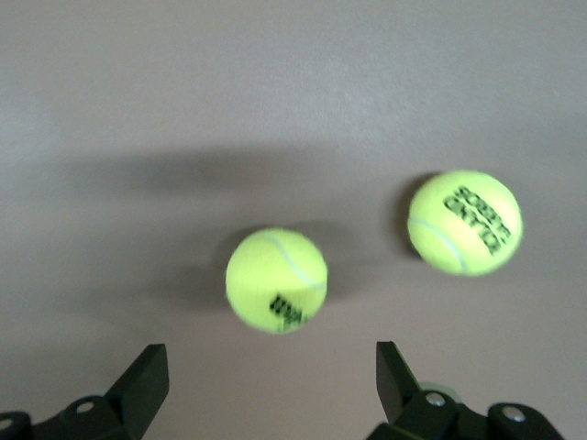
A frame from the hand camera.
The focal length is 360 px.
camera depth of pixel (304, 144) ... 10 inches
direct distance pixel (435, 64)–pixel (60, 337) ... 14 inches
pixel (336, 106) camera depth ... 10 inches
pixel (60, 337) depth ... 11 inches
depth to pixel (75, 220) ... 10 inches
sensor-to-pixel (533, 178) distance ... 10 inches
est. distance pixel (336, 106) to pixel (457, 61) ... 3 inches
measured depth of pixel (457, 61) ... 9 inches
